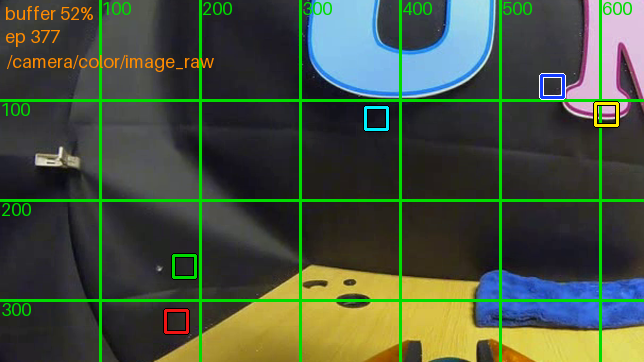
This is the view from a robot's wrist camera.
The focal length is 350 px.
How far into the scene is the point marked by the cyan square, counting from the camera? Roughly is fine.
507 mm

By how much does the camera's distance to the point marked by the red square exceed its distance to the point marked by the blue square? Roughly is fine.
222 mm

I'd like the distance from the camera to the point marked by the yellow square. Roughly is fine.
360 mm

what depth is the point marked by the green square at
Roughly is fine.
668 mm

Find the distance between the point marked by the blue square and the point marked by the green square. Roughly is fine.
774 mm

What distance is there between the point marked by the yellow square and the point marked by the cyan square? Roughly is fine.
356 mm

